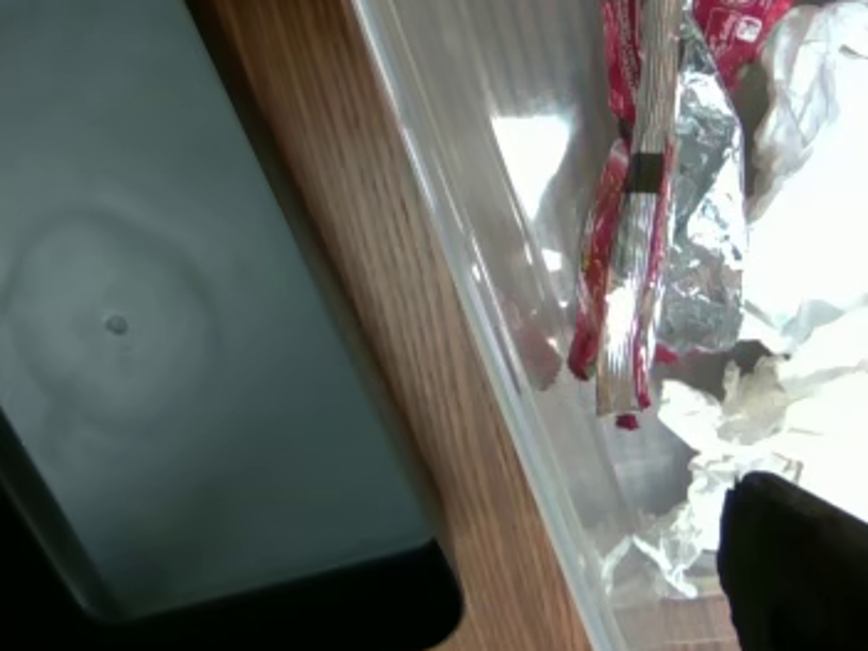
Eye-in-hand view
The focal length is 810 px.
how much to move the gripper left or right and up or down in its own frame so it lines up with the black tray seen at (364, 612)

Right 1.0 centimeters, down 19.6 centimeters

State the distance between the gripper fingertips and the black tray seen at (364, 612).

Around 24.0 centimeters

